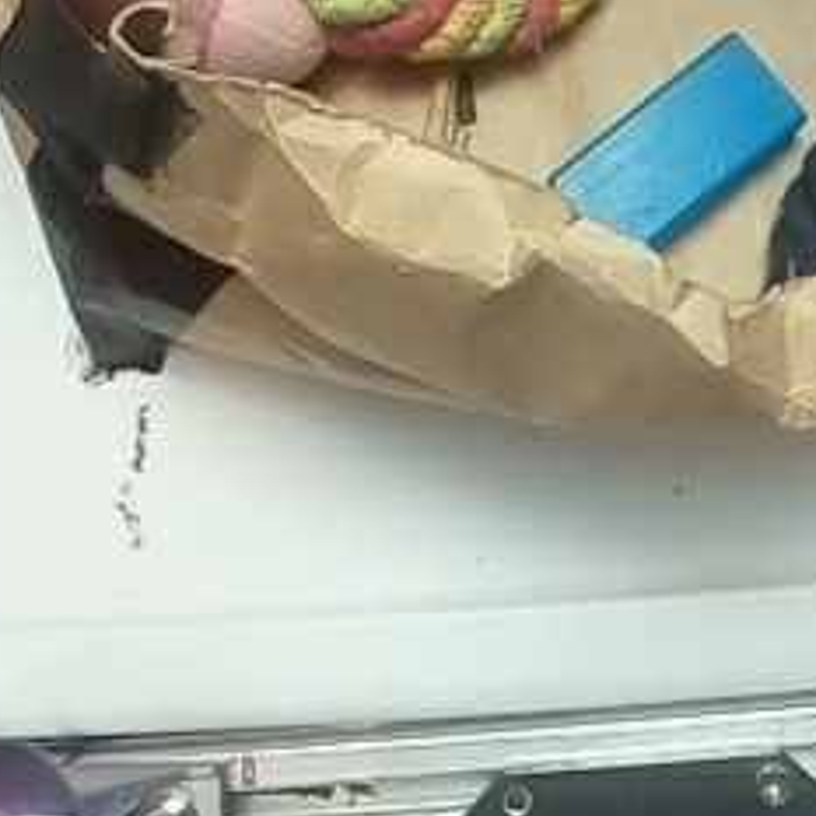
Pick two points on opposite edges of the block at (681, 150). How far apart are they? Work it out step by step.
Physical size ≈ 3.0 cm
Opposite edges: (643, 103), (720, 198)
Size in the image = sqrt((720 - 643)^2 + (198 - 103)^2) = 122 px
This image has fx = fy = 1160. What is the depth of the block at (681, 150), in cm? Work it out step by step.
Distance from the camera = focal length * physical size / size in the image = 1160 * 3.0 / 122 = 28.5 cm
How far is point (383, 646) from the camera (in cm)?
28.0
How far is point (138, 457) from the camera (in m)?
0.29
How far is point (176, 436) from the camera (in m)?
0.28
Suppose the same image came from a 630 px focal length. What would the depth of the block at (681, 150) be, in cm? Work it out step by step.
Distance from the camera = focal length * physical size / size in the image = 630 * 3.0 / 122 = 15.5 cm
